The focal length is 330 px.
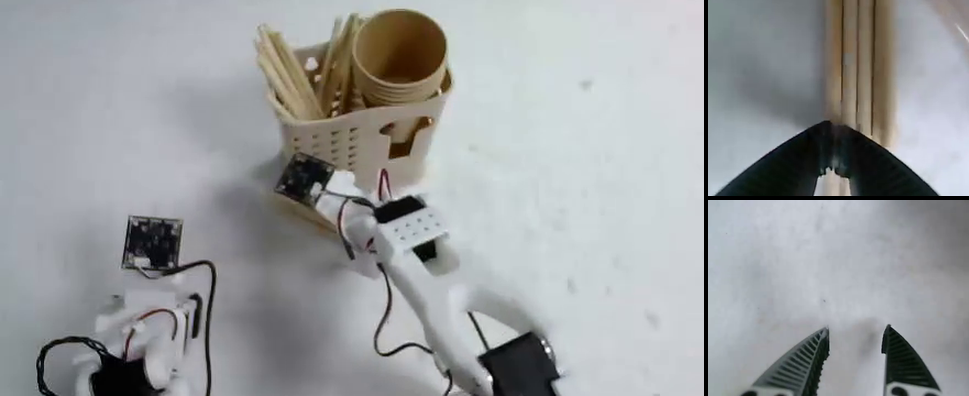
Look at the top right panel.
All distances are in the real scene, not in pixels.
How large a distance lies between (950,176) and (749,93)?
0.317 ft

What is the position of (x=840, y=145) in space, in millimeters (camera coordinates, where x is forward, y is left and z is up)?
(128, -1, -18)

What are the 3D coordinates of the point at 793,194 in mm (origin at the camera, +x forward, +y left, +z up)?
(98, 13, -28)

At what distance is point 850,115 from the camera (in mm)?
130

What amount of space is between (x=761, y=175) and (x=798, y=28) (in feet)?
0.191

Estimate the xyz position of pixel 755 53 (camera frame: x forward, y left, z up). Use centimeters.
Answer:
(13.1, 3.3, 1.8)

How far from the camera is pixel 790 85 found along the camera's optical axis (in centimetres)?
13.7

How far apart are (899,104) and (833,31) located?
0.043 meters

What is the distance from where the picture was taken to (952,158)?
152mm

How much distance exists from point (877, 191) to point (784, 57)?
0.213ft

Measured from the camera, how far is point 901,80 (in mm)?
140

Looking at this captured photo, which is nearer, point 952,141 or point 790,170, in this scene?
point 790,170

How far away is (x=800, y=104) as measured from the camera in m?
0.139

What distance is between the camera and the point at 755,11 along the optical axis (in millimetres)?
127

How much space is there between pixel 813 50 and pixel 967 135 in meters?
0.079

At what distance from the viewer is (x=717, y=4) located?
0.411 ft

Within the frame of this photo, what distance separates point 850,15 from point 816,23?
0.015 meters

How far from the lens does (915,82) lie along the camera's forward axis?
5.55 inches

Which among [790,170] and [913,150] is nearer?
[790,170]

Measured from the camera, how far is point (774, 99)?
138mm
